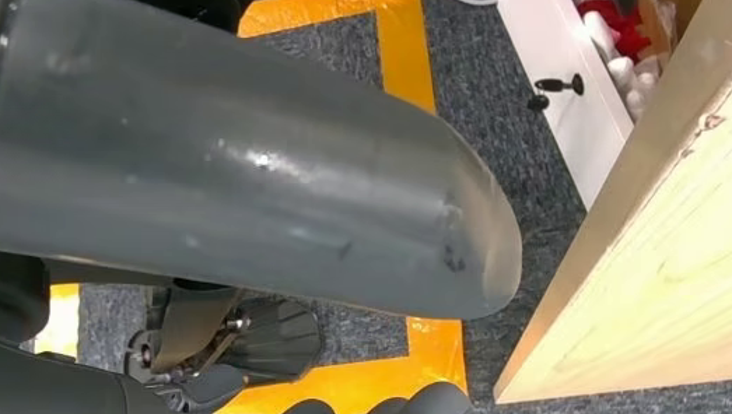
1. What's the distance from my viewpoint to point (254, 400), in centimetres?
About 68.4cm.
2. How far from the camera would you say point (577, 52) is, in centimetres?
About 64.0cm.
3. Depth to point (441, 365), please. Use centimetres.
About 67.5cm.
4. How far off is point (382, 77) from whoever took this picture, in centimetres?
About 82.5cm.
5. Which object has the greater depth, point (416, 30) or point (643, 175)?
Point (416, 30).
6. how far away is point (651, 143) from the camera in this shot
Use centimetres.
About 12.3cm.
7. how far is it point (643, 175) to point (382, 77)
Use centimetres.
About 71.6cm.
